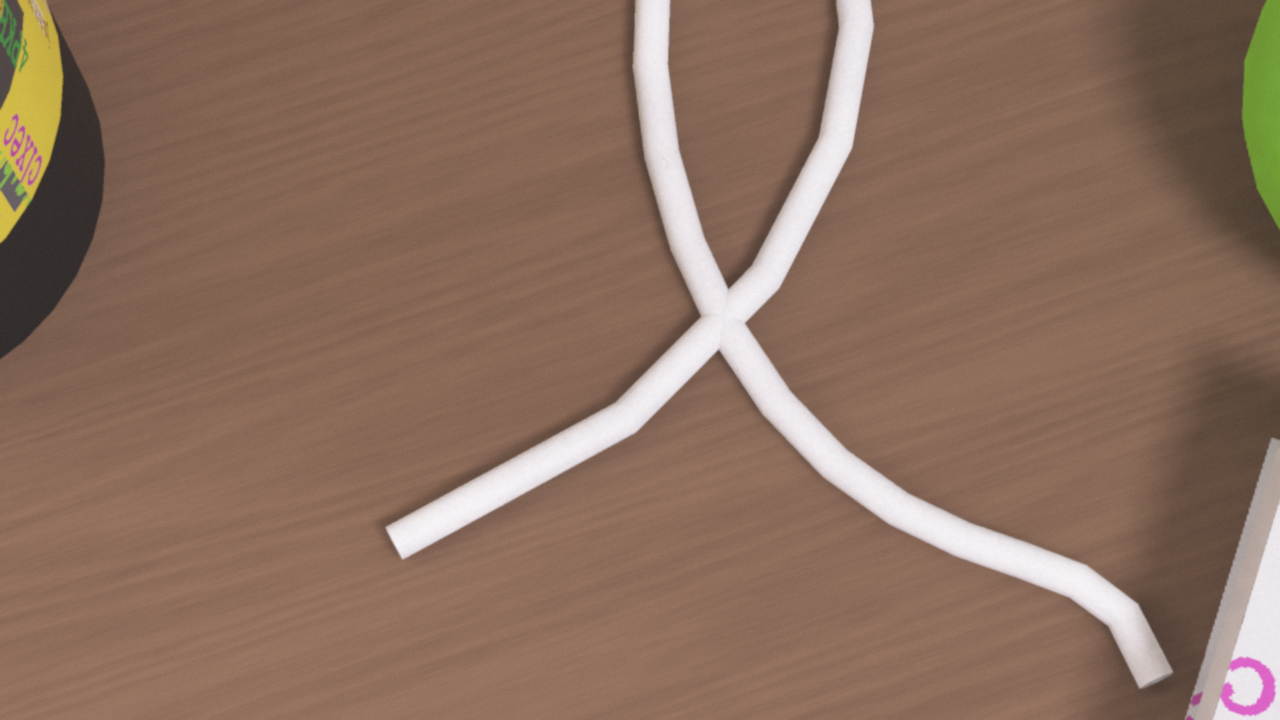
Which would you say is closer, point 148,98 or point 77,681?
point 77,681

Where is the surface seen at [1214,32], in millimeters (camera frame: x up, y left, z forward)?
(62, -108, 520)

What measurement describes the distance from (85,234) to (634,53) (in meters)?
0.11

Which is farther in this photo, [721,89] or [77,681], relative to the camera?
[721,89]

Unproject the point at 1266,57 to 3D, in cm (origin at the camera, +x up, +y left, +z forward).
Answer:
(5.1, -10.6, 46.9)

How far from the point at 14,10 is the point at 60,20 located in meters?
0.08

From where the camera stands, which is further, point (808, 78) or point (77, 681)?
point (808, 78)

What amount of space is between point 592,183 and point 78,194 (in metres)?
0.09

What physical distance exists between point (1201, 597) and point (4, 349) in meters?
0.22

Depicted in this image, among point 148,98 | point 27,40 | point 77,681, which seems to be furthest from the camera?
point 148,98

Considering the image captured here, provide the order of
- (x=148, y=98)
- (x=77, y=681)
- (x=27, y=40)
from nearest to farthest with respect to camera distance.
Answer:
(x=27, y=40) → (x=77, y=681) → (x=148, y=98)

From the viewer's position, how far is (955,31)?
52.0cm

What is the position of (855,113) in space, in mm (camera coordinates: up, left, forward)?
(45, -40, 510)

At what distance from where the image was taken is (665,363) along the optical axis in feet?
1.62

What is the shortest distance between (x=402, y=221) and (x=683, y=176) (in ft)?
0.17

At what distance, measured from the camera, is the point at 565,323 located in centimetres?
50.3

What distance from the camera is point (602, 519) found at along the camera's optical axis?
1.616 feet

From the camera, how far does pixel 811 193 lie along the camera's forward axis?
504 millimetres

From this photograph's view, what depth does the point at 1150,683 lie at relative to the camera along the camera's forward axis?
484 millimetres

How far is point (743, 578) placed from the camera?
1.606 ft

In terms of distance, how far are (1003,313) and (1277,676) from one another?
0.09 metres

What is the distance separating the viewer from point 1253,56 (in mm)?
475

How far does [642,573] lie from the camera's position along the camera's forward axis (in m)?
0.49
